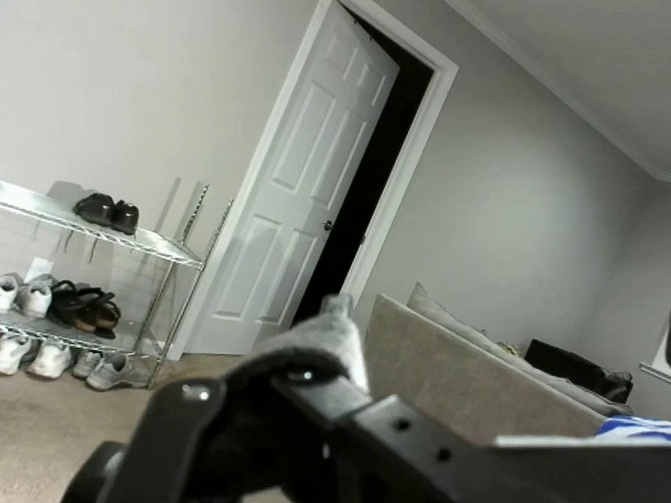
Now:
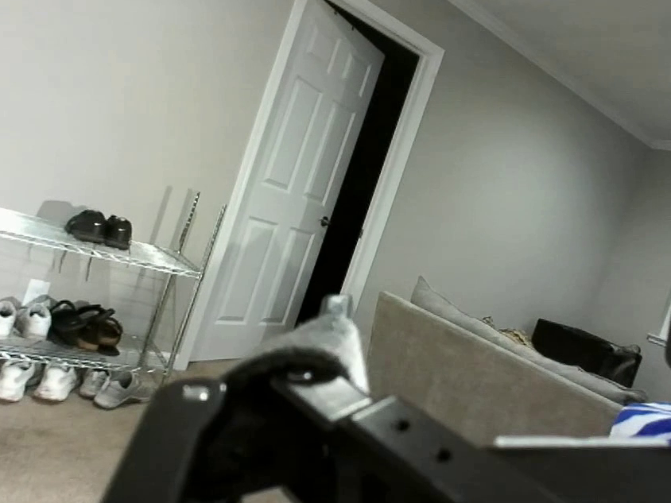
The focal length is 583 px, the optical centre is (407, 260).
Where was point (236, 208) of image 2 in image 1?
[242, 204]
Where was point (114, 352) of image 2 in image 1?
[111, 335]
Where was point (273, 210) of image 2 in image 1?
[279, 210]
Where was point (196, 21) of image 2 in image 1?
[219, 19]
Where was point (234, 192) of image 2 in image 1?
[242, 188]
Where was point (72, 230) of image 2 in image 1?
[80, 211]
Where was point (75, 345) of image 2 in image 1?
[73, 325]
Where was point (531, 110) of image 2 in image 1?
[539, 132]
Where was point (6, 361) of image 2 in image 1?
[4, 335]
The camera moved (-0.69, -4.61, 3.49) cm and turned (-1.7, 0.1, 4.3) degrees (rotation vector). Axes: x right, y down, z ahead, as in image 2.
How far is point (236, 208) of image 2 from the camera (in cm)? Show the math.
Match in image 1: (242, 204)
Lens distortion: small
Without the rotation = (242, 204) rotated by (1.7, -0.1, -4.3) degrees = (236, 199)
Parallax in y = 199 - 208 = -9 px, too small to triangulate
Depth ~ 295.2 cm
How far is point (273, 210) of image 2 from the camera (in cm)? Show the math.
Match in image 1: (279, 210)
Lens distortion: small
Without the rotation = (279, 210) rotated by (1.7, -0.1, -4.3) degrees = (274, 202)
Parallax in y = 202 - 210 = -8 px, too small to triangulate
Depth ~ 320.5 cm
